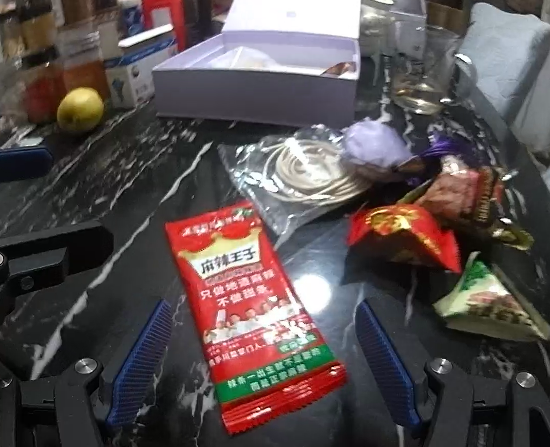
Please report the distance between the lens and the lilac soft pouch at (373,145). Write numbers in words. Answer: Twenty-one centimetres
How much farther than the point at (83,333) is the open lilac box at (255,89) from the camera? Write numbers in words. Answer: Fifteen centimetres
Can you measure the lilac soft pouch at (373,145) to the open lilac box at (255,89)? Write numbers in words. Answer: Fourteen centimetres
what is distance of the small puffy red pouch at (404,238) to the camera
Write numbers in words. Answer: Sixteen centimetres
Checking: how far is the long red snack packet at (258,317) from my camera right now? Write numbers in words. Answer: Fifteen centimetres
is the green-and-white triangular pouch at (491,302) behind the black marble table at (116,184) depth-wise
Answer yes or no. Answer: No
